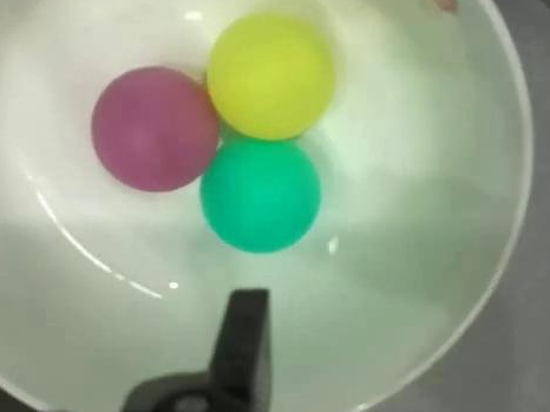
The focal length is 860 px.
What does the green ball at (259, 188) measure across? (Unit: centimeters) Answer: About 3.9 centimeters.
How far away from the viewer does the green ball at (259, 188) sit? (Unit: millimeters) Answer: About 274 millimeters.
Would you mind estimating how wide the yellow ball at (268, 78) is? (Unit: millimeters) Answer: About 39 millimeters.
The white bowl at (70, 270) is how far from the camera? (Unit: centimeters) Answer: About 30.4 centimeters.
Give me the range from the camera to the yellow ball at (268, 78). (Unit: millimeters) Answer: About 258 millimeters.
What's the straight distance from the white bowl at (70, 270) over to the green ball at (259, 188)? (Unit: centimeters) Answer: About 8.1 centimeters.
